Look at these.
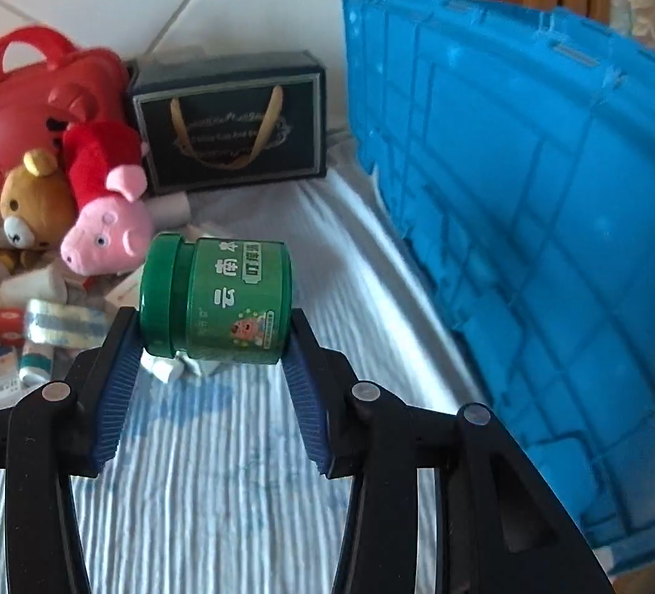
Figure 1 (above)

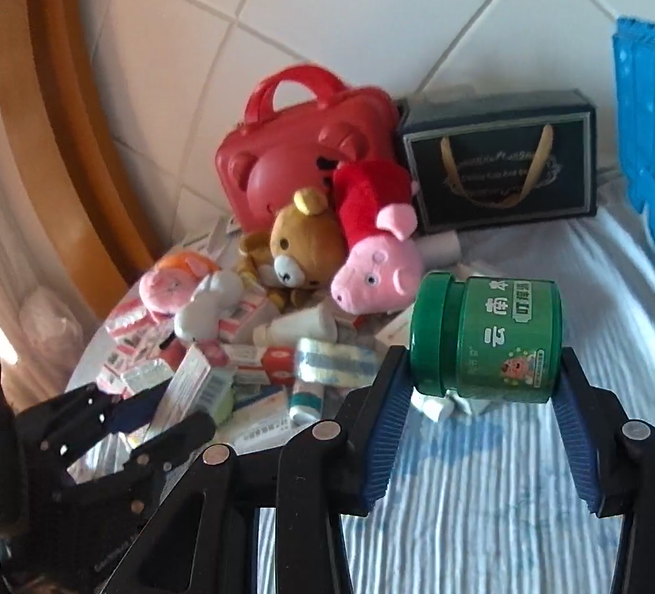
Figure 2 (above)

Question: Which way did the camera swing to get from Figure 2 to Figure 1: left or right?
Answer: Right.

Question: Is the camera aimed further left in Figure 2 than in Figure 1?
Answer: Yes.

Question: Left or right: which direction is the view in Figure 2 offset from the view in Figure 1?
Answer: Left.

